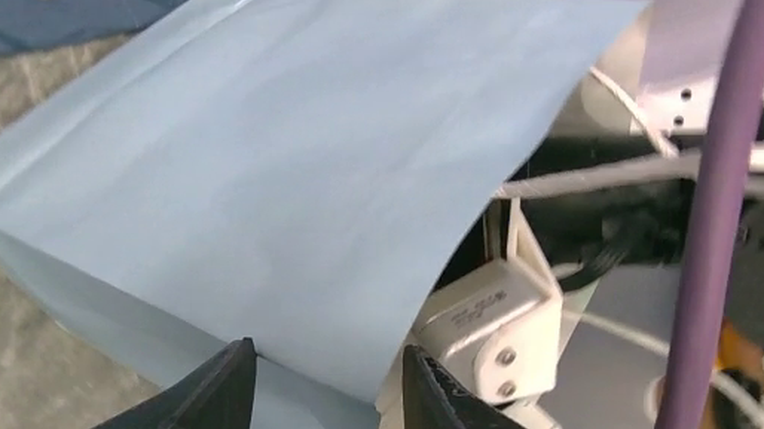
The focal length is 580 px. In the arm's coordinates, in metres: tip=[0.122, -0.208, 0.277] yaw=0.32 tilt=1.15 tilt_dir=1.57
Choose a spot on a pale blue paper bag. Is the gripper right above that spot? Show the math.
Pale blue paper bag: pixel (271, 169)
Going straight down, the gripper lands at: (318, 353)
Gap right in the image: about 0.009 m, ignoring height (the point only appears left of the landing spot because of the viewpoint)
Gap up in the image: about 0.068 m
Image right, in the arm's axes = (cos(yaw), sin(yaw)) = (cos(0.32), sin(0.32)) = (0.949, 0.315)
Image up, in the arm's axes = (-sin(yaw), cos(yaw)) = (-0.315, 0.949)
Move = gap right * image right + gap up * image up = 0.009 * (0.949, 0.315) + 0.068 * (-0.315, 0.949) = (-0.013, 0.067) m
Target = tip + move = (0.122, -0.208) + (-0.013, 0.067) = (0.109, -0.141) m
Distance to move = sqrt((-0.013)^2 + 0.067^2) = 0.068 m
Lined up (within 0.02 m)? 0.068 >= 0.02, so no
